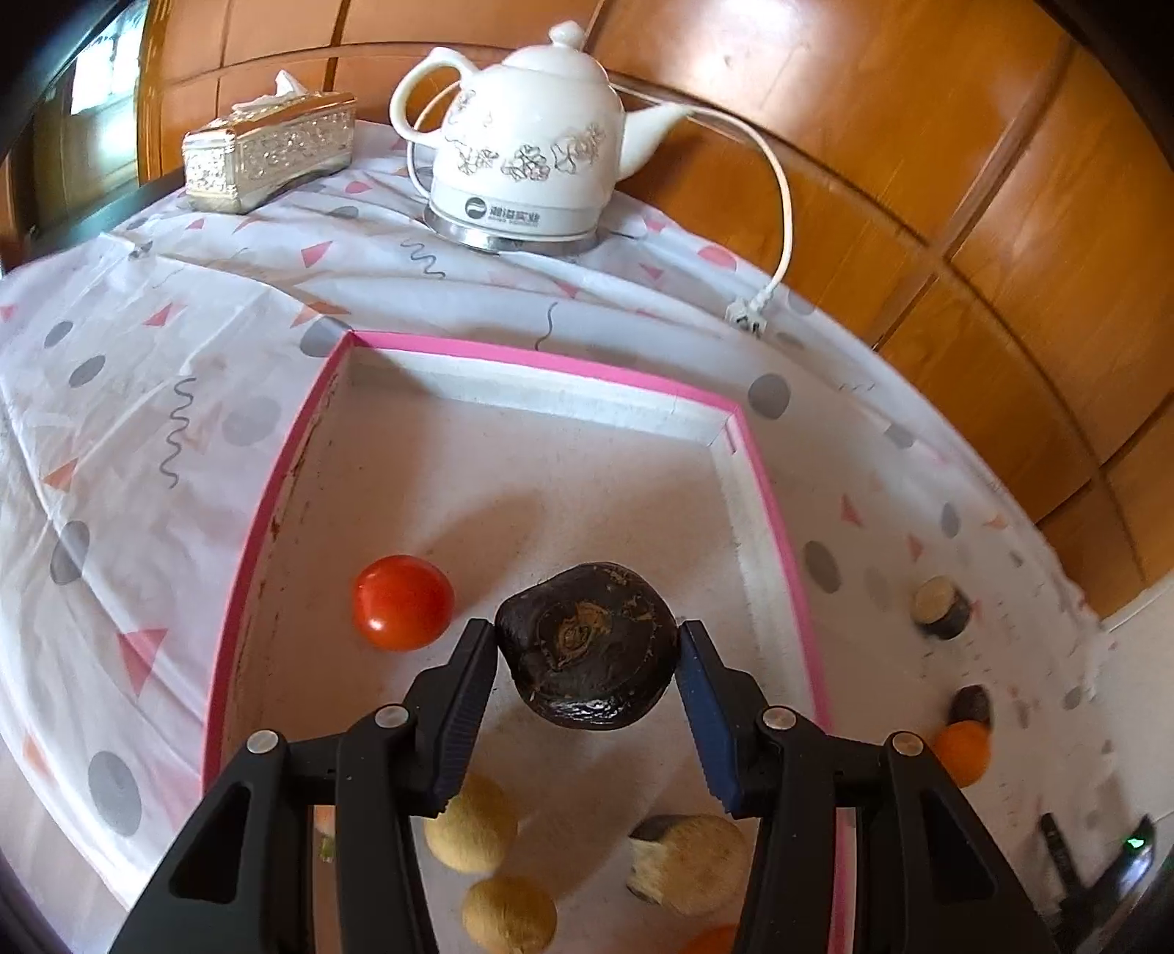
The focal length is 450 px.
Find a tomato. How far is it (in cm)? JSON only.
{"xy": [401, 594], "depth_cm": 11.7}
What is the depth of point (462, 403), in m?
0.192
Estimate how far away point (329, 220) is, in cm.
25.8
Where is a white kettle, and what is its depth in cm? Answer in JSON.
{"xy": [536, 140], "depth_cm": 22.5}
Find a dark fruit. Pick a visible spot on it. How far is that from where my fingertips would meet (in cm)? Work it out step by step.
Where the fingertips would meet: at (582, 627), depth ≈ 13.1 cm
Dark fruit: at (588, 643), depth ≈ 10.3 cm
Ahead = object depth − fingertip depth = 10.3 − 13.1 = -2.8 cm
Right of the fingertips ≈ 0.2 cm
Down from the fingertips ≈ -0.3 cm
Total distance = √(ahead² + right² + down²) = √((-2.8)² + 0.2² + (-0.3)²) = 2.8 cm
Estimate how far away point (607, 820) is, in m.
0.118
